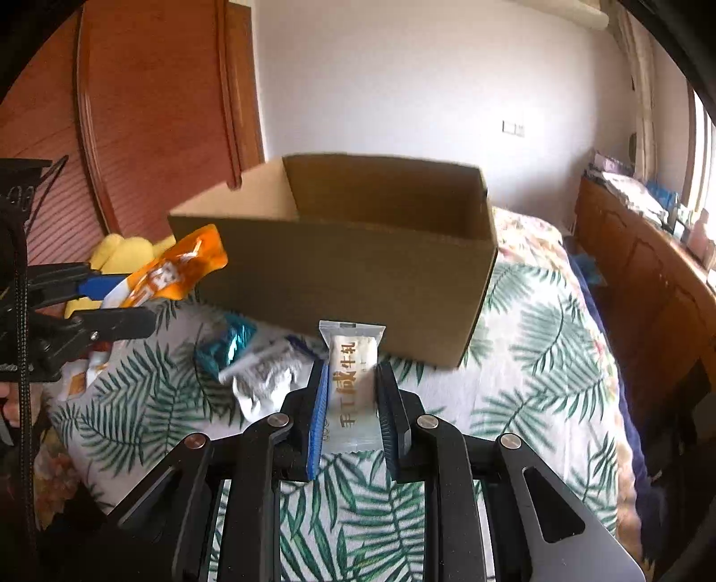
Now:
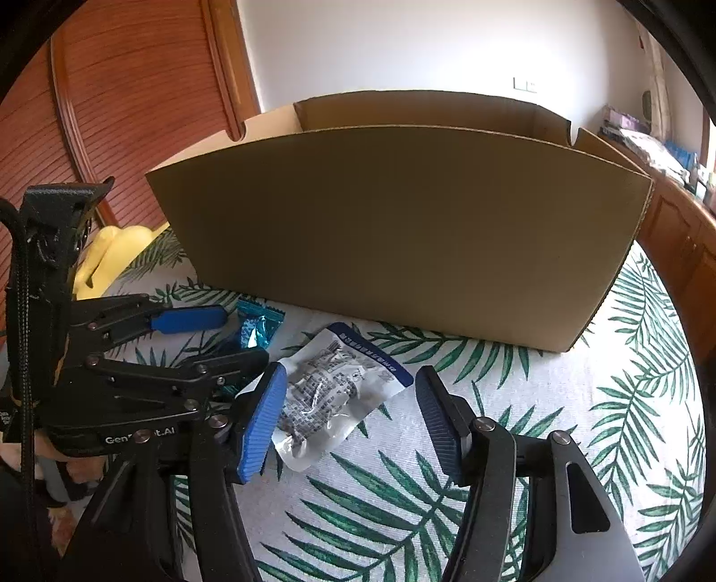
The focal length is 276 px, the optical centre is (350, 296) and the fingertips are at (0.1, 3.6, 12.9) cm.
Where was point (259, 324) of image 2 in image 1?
[240, 331]
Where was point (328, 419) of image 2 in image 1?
[273, 391]
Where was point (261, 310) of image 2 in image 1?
[241, 321]
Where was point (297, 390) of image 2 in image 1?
[258, 373]
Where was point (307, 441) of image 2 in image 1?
[259, 402]
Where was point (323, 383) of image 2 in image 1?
[274, 369]
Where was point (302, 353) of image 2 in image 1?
[265, 351]
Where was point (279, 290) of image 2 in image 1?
[255, 309]
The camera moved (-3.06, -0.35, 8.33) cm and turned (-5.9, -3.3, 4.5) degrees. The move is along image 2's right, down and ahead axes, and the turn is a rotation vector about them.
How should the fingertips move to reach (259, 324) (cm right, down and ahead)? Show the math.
Match in image 1: (240, 331)
Lens distortion: too large to triangulate
Depth by eye ~ 17.2 cm
Right of the camera ~ -5.9 cm
Down from the camera ~ 1.8 cm
Offset = (right, down, depth) - fingertips = (-5.9, 1.8, 17.2) - (0.1, 3.6, 12.9) = (-6.0, -1.8, 4.3) cm
Between the fingers? no
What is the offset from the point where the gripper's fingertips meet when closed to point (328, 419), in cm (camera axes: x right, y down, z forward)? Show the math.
Match in image 1: (273, 391)
Lens distortion: small
With the camera's turn undone = (273, 391) rotated by (5.9, 3.3, -4.5) degrees = (298, 364)
Parallax in y = 364 - 419 = -55 px
Pixels from centre = 364 - 296 = 68 px
Depth = (focal length * move down - pixels from centre * move ahead) / parallax = (276 * (-0.35) - 68 * 8.33) / (-55) = (-96.6 - 566.44) / (-55) = -663.04 / (-55) = 12.1 cm
Right of the camera ~ -1.0 cm
Down from the camera ~ 5.8 cm
Offset = (right, down, depth) - fingertips = (-1.0, 5.8, 12.1) - (0.1, 3.6, 12.9) = (-1.1, 2.2, -0.8) cm
Between the fingers? no
